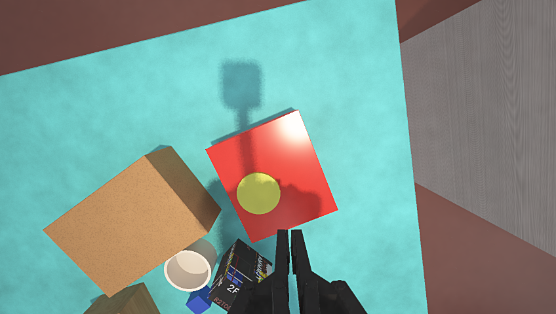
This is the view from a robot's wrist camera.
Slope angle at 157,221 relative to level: 0°
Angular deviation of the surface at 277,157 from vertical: 90°
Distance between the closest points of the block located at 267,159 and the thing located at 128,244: 0.04 m
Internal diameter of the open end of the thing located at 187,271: 0.06 m
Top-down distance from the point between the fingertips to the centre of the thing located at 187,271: 0.19 m
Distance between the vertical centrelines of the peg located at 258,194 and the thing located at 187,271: 0.16 m
